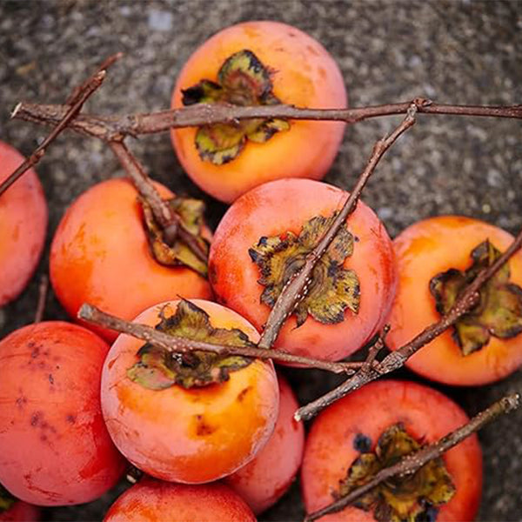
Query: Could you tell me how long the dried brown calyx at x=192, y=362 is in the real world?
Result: The overall length of the dried brown calyx at x=192, y=362 works out to 47 mm.
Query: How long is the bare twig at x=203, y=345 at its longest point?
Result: Lengthwise, the bare twig at x=203, y=345 comes in at around 103 mm.
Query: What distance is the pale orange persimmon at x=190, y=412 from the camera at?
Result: The depth of the pale orange persimmon at x=190, y=412 is 504 mm.
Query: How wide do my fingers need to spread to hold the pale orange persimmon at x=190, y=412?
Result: Edge to edge, the pale orange persimmon at x=190, y=412 spans 69 mm.
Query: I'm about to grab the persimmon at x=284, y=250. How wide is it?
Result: In reality, the persimmon at x=284, y=250 is 77 mm wide.
